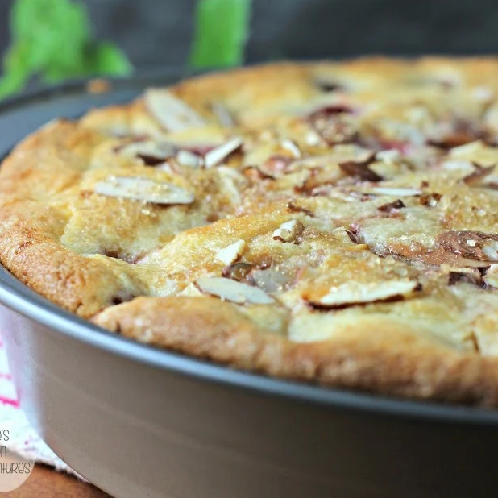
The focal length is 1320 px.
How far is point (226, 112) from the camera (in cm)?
34.5
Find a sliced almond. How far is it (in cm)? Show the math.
Position in the image: (365, 293)
Edge pixels: (309, 301), (421, 286)
Size in the image = √((421 − 309)² + (301 − 286)²) = 113 px
Real size ≈ 2.1 cm
Depth = focal length × real size ÷ size in the image = 1320 × 2.1 ÷ 113 = 24.5 cm
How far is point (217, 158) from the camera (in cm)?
30.7
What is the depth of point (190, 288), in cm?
25.3
